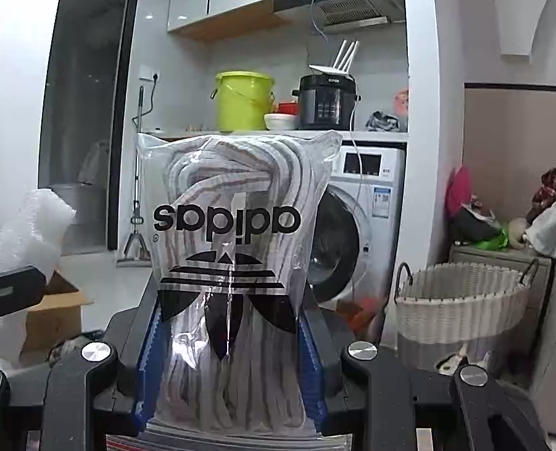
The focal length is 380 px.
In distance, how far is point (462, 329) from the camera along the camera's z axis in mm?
999

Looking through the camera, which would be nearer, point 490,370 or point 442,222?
point 490,370

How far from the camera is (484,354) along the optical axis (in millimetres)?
1009

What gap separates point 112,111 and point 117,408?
2614 millimetres

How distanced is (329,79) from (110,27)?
1632 millimetres

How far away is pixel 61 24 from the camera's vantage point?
6.148ft

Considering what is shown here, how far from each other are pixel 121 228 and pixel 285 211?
2530 millimetres

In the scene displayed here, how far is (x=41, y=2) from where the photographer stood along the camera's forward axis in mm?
1190

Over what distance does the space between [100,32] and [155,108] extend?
0.68m

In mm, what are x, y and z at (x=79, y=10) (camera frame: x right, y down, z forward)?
(-1272, -1401, 1930)

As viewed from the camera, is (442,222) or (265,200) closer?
(265,200)

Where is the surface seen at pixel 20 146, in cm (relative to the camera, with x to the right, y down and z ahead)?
(-106.1, -31.2, 128.4)

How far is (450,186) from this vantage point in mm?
1434

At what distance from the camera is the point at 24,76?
1.23 m

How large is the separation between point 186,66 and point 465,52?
6.444 feet

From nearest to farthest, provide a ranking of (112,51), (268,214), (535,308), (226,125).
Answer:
(268,214), (535,308), (226,125), (112,51)

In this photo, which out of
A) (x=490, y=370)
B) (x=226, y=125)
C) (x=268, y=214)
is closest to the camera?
(x=268, y=214)

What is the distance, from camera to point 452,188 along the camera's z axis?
55.99 inches

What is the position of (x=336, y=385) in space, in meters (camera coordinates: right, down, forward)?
(0.013, 0.034, 0.076)

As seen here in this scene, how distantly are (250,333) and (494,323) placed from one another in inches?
45.36

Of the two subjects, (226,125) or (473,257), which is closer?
(473,257)

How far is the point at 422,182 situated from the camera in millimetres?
1310

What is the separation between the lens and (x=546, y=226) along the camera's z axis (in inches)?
46.98
